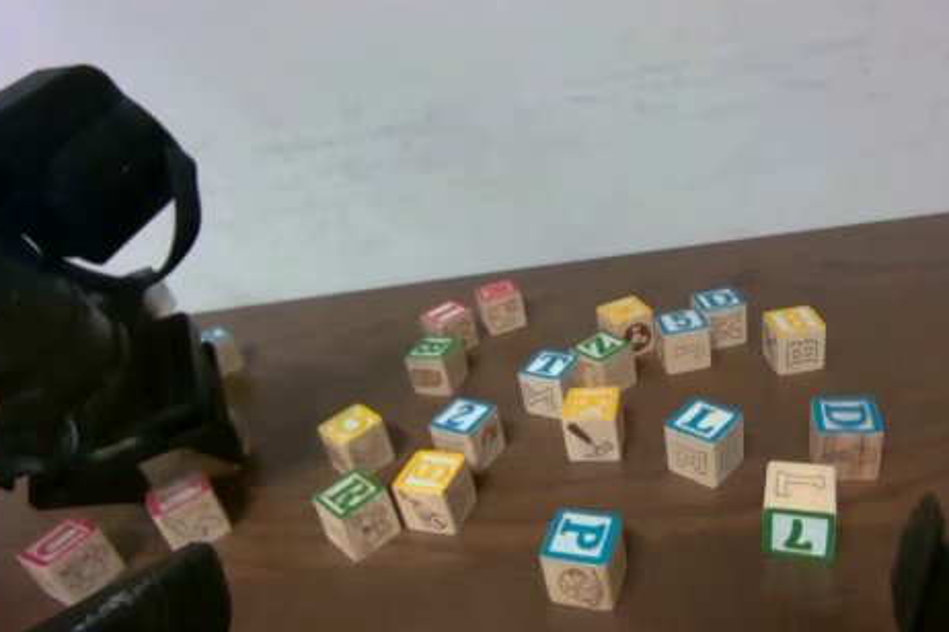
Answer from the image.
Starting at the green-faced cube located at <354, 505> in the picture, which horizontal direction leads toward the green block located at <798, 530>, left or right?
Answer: right
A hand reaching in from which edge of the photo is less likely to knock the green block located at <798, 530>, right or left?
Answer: left
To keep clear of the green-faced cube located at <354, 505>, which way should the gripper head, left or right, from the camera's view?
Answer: right
